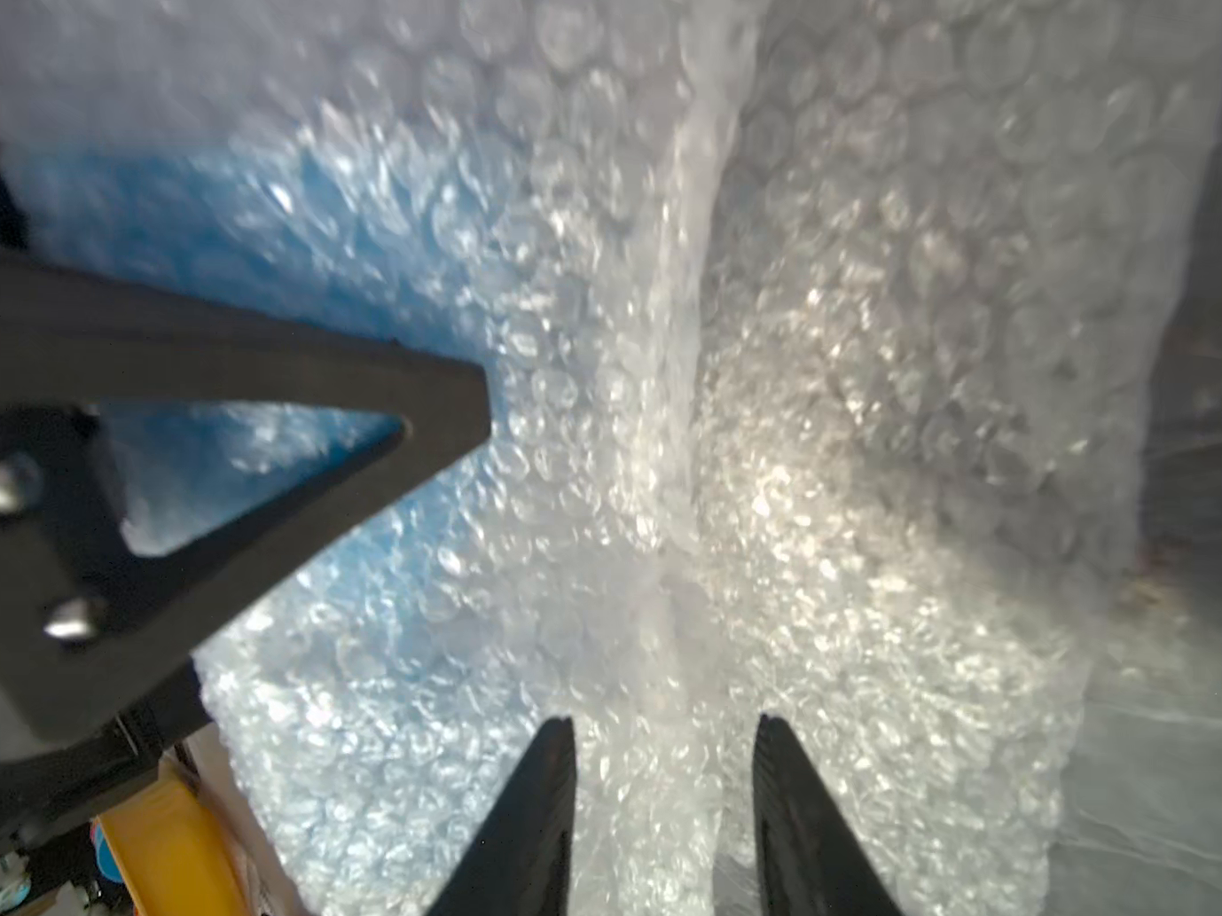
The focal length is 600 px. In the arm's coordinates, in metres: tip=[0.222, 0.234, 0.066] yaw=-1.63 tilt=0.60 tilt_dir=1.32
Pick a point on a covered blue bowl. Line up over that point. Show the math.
Covered blue bowl: pixel (319, 270)
Spot straight below the gripper: (796, 580)
Gap right in the image ≈ -0.060 m
Gap up in the image ≈ 0.068 m
Image right, in the arm's axes = (cos(yaw), sin(yaw)) = (cos(-1.63), sin(-1.63)) = (-0.059, -0.998)
Image up, in the arm's axes = (-sin(yaw), cos(yaw)) = (0.998, -0.059)
Move = gap right × image right + gap up × image up = -0.060 × (-0.059, -0.998) + 0.068 × (0.998, -0.059) = (0.071, 0.056) m
Goal = tip + move = (0.222, 0.234) + (0.071, 0.056) = (0.293, 0.290) m
Length of the move = √(0.071² + 0.056²) = 0.090 m
Lined up already (within 0.02 m)? 0.090 ≥ 0.02, so no
